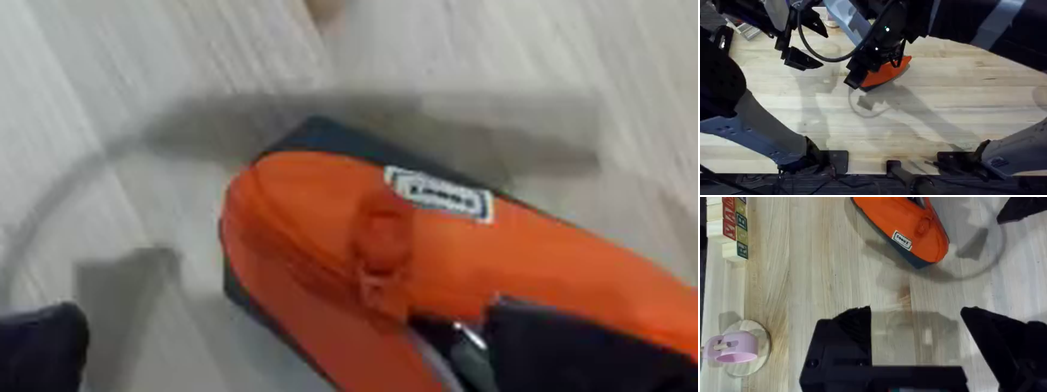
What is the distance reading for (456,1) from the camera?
13.19 inches

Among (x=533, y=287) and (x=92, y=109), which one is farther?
(x=92, y=109)

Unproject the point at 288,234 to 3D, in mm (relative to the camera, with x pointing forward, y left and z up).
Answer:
(263, 18, -12)

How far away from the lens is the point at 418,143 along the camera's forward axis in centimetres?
33.8

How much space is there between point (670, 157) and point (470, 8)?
95mm

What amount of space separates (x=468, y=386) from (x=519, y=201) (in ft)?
0.372

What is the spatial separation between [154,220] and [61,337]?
0.463ft

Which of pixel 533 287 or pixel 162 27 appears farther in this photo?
pixel 162 27

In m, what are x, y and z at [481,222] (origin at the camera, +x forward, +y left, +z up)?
(0.284, -0.042, -0.009)

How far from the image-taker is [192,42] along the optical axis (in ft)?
1.077

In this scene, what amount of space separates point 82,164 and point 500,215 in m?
0.155

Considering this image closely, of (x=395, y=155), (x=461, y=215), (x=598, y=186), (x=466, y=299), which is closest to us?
(x=466, y=299)

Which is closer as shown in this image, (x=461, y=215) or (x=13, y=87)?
(x=461, y=215)

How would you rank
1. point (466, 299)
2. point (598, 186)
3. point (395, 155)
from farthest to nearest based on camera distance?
point (598, 186), point (395, 155), point (466, 299)

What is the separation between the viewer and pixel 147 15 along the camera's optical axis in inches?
12.83

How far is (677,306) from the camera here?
243 millimetres

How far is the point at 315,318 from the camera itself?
279 mm

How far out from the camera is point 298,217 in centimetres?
26.6

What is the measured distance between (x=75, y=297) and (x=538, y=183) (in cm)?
18.3

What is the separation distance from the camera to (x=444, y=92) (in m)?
0.337

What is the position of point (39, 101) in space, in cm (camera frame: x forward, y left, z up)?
(32.5, 11.6, 3.5)

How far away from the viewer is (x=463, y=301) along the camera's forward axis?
0.806ft

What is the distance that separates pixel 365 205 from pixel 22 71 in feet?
0.484
